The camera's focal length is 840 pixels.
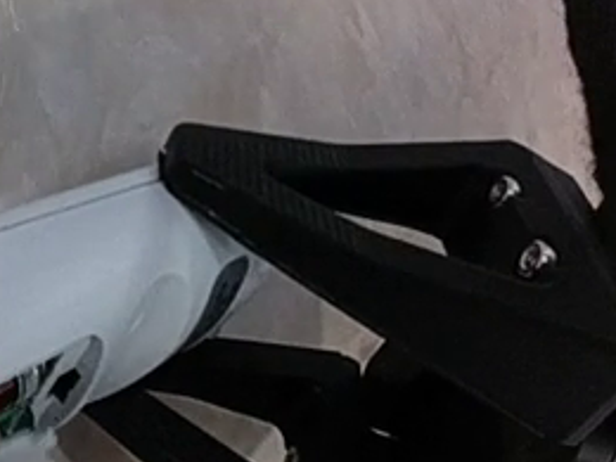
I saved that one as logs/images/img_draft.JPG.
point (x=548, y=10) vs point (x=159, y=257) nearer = point (x=159, y=257)
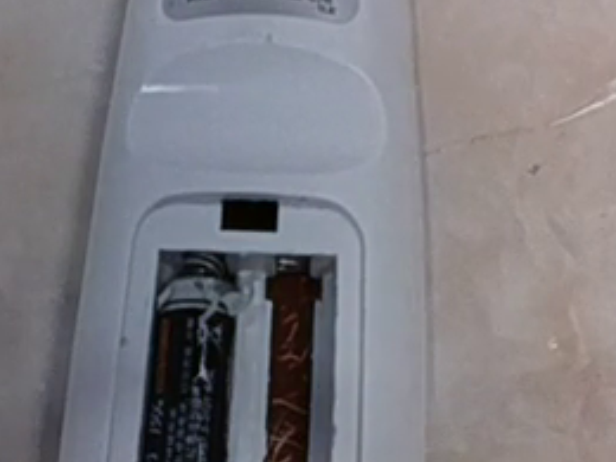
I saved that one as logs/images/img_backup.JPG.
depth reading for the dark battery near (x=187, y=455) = 9 centimetres
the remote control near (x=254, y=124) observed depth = 11 centimetres
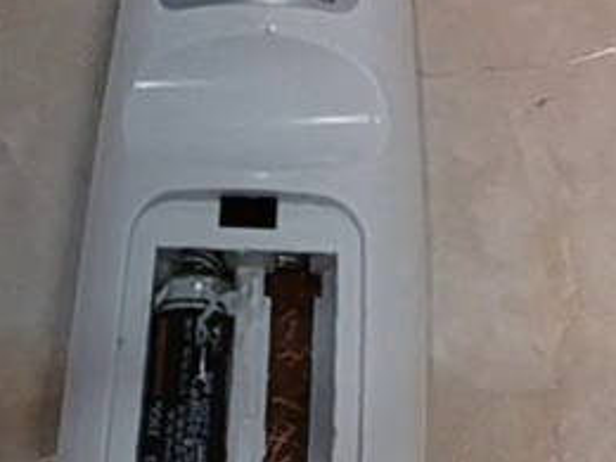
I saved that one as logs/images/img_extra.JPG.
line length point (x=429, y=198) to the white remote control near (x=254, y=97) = 3 centimetres
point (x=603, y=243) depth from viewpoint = 12 centimetres
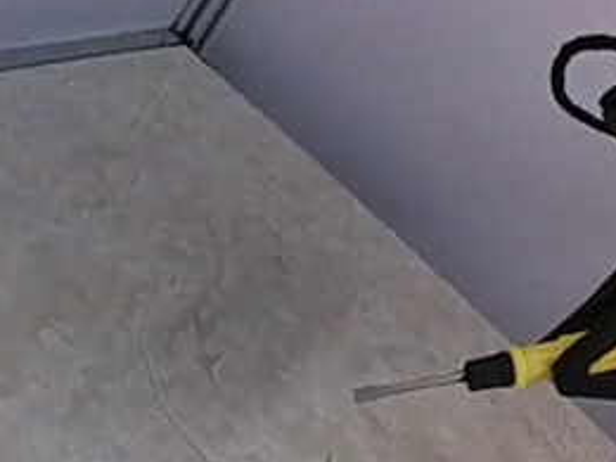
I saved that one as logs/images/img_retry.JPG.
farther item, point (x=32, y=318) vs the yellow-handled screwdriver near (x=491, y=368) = point (x=32, y=318)
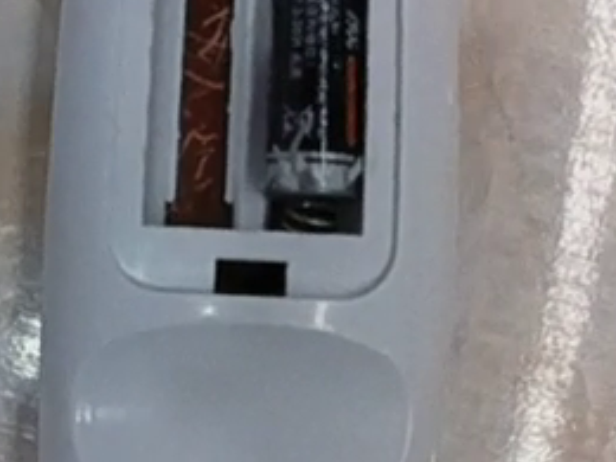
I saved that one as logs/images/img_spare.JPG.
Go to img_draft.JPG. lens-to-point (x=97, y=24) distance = 20 centimetres
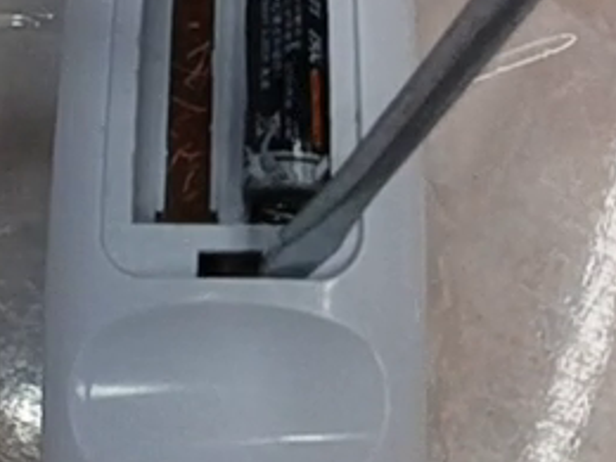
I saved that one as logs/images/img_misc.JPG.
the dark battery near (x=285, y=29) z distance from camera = 9 centimetres
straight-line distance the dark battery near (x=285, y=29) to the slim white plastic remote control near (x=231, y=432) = 4 centimetres
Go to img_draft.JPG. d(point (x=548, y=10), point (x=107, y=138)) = 42 centimetres
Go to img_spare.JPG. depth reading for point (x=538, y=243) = 10 centimetres
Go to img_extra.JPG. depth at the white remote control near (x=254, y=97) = 11 centimetres
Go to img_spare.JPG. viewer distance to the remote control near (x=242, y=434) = 8 centimetres
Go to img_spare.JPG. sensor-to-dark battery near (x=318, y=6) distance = 8 centimetres
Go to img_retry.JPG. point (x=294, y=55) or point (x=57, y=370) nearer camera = point (x=57, y=370)
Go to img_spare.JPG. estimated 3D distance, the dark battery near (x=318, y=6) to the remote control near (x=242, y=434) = 4 centimetres
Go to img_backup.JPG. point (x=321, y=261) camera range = 10 centimetres
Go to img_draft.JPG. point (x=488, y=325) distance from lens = 12 centimetres
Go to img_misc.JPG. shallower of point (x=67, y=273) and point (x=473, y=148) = point (x=67, y=273)
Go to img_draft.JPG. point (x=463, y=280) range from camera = 13 centimetres
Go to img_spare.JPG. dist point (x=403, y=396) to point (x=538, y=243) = 3 centimetres
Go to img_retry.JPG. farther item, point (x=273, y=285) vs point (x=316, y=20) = point (x=316, y=20)
